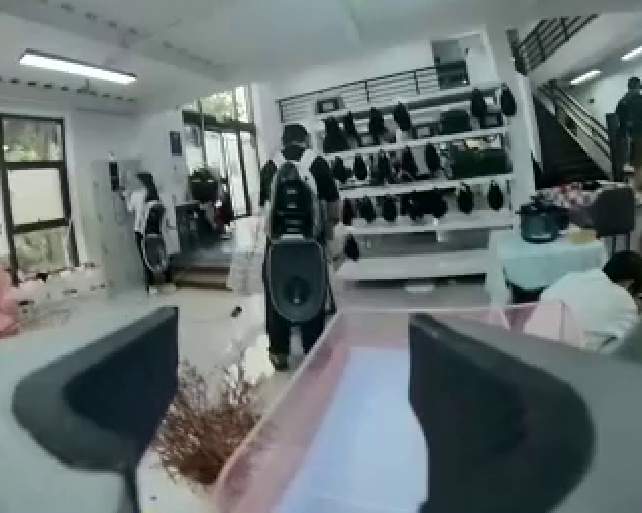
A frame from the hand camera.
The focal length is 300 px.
is the point at (223, 69) behind the point at (204, 415) depth-wise
(Y/N)
Y

How much is the distance from the point at (523, 1) to the point at (75, 215), in metres?
6.18m

In this picture, how far from the camera is the point at (75, 215), in metres?
3.53m

Give me the range from the camera to the point at (523, 1). Give it in metres.
2.13m

